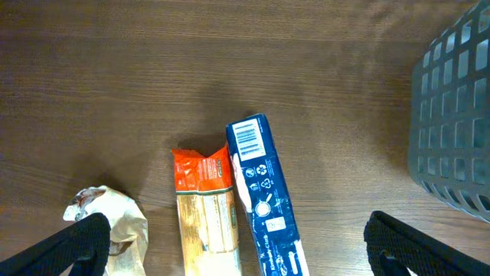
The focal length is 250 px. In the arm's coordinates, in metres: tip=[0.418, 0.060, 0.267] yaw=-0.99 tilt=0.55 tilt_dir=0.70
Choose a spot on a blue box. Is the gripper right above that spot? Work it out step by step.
Blue box: at (259, 177)
Spot straight below the gripper: (256, 182)
Gap right in the image ≈ 0.004 m
Gap up in the image ≈ 0.006 m
Image right, in the arm's axes = (cos(yaw), sin(yaw)) = (cos(-0.99), sin(-0.99)) = (0.549, -0.836)
Image up, in the arm's axes = (-sin(yaw), cos(yaw)) = (0.836, 0.549)
Move = gap right × image right + gap up × image up = 0.004 × (0.549, -0.836) + 0.006 × (0.836, 0.549) = (0.007, 0.000) m
New position = tip + move = (0.418, 0.060) + (0.007, 0.000) = (0.425, 0.060) m
Distance to move = √(0.007² + 0.000²) = 0.007 m
Lined up (within 0.02 m)? 0.007 < 0.02, so yes
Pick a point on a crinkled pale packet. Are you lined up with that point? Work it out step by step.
Crinkled pale packet: at (101, 199)
Spot straight below the gripper: (256, 182)
Gap right in the image ≈ -0.209 m
Gap up in the image ≈ -0.028 m
Image right, in the arm's axes = (cos(yaw), sin(yaw)) = (cos(-0.99), sin(-0.99)) = (0.549, -0.836)
Image up, in the arm's axes = (-sin(yaw), cos(yaw)) = (0.836, 0.549)
Move = gap right × image right + gap up × image up = -0.209 × (0.549, -0.836) + (-0.028) × (0.836, 0.549) = (-0.138, 0.159) m
New position = tip + move = (0.418, 0.060) + (-0.138, 0.159) = (0.280, 0.219) m
Distance to move = √((-0.138)² + 0.159²) = 0.211 m
Lined up (within 0.02 m)? 0.211 ≥ 0.02, so no
